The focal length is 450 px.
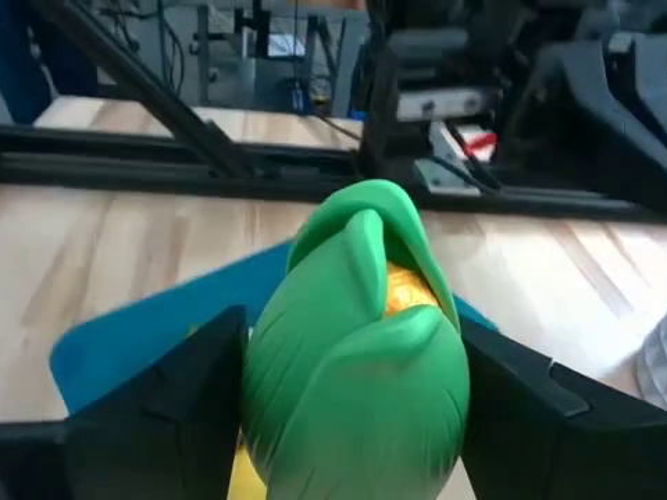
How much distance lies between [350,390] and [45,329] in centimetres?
26.5

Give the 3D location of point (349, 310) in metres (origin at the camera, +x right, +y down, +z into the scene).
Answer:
(0.003, 0.010, 0.076)

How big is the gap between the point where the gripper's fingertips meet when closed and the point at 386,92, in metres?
0.114

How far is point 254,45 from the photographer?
243.5cm

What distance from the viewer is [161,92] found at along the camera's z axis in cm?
33.5

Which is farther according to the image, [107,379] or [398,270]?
[107,379]

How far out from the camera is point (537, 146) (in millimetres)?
206

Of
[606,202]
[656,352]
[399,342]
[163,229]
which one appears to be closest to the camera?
[399,342]

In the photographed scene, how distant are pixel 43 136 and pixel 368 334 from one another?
1.429 ft

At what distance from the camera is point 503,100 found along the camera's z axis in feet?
0.666

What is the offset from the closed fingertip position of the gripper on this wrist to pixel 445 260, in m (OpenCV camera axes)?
(0.086, -0.009, 0.264)

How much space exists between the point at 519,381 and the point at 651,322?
0.349 meters

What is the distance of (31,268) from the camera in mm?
299

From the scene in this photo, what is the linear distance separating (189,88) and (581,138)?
7.962ft

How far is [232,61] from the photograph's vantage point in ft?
8.414

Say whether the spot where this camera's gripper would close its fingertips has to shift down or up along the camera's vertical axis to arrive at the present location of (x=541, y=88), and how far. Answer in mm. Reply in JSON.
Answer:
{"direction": "up", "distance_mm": 84}

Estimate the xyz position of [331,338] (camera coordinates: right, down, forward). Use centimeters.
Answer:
(-0.1, 1.5, 7.6)

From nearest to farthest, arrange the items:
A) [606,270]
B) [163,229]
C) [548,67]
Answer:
1. [548,67]
2. [163,229]
3. [606,270]

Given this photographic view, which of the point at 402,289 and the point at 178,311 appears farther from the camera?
the point at 178,311

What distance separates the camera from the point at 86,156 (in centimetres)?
39.6

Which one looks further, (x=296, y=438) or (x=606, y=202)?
(x=606, y=202)

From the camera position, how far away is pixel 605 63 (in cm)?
19.6

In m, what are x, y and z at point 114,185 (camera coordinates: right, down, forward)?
(-0.189, -0.056, 0.377)

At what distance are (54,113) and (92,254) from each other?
250 millimetres

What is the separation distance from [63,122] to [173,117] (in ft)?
0.655

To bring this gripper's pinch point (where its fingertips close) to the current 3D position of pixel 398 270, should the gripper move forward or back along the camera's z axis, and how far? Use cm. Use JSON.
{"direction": "back", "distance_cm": 2.4}

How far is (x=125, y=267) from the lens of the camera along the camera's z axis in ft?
1.032
